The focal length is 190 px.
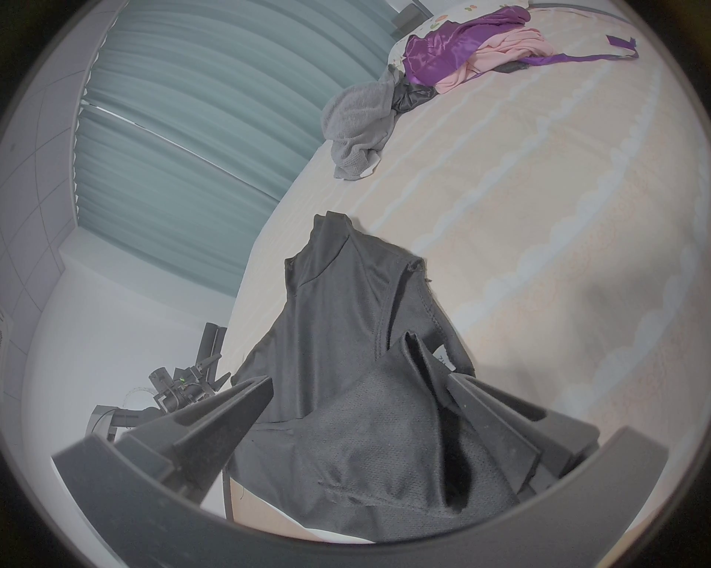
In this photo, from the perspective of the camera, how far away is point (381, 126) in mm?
296

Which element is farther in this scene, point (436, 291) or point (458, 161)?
point (458, 161)

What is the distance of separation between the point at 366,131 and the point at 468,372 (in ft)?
1.25

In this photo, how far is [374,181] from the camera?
0.892ft

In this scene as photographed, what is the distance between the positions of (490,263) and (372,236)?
12.4 cm

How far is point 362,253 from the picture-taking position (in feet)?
0.64

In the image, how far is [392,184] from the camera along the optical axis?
232mm

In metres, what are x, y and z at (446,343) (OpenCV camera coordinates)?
(0.057, 0.037, 0.109)

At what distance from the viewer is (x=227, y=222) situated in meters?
1.57

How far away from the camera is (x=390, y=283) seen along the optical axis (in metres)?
0.16

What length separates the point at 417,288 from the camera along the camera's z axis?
5.63 inches

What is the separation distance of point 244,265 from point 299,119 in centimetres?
158.0

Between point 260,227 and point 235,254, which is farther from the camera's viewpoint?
point 235,254

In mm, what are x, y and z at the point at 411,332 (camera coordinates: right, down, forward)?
(37, 33, 122)

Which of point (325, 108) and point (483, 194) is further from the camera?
point (325, 108)

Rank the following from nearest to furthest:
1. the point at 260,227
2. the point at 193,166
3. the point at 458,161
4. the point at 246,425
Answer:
the point at 246,425 < the point at 458,161 < the point at 193,166 < the point at 260,227

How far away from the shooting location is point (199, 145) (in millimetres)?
1002

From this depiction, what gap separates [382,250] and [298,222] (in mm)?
420

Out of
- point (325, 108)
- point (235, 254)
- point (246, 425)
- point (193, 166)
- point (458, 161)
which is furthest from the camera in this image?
point (235, 254)

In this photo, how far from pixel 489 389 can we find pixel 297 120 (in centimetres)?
161.3

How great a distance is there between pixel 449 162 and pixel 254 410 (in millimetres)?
255

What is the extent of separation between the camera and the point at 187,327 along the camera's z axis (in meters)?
1.79

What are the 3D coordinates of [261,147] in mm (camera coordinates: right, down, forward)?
(-688, -1014, 1152)
